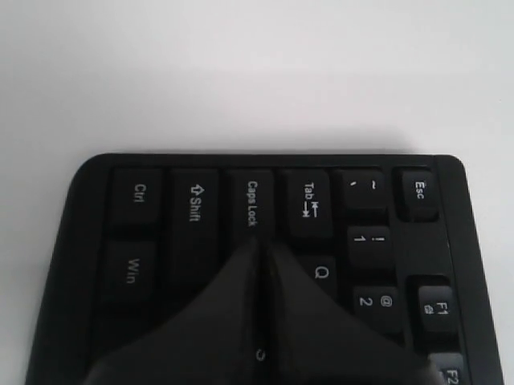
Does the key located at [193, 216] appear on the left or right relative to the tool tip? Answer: left
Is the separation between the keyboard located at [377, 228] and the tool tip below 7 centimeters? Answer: yep
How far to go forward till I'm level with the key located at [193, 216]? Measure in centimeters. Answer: about 1.6 centimeters
